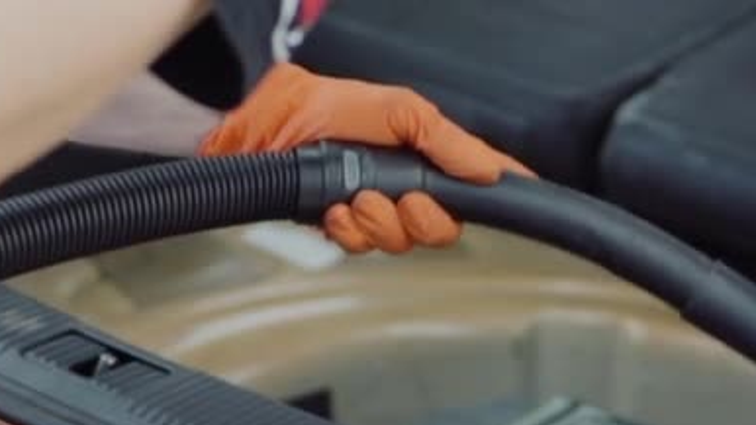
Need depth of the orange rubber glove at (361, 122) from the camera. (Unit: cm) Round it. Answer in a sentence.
The depth of the orange rubber glove at (361, 122) is 192 cm.
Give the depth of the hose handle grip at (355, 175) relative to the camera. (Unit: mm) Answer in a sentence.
In camera coordinates, the hose handle grip at (355, 175) has a depth of 1911 mm.
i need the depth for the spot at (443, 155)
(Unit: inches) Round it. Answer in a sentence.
From the viewpoint of this photo, the spot at (443, 155) is 75 in away.
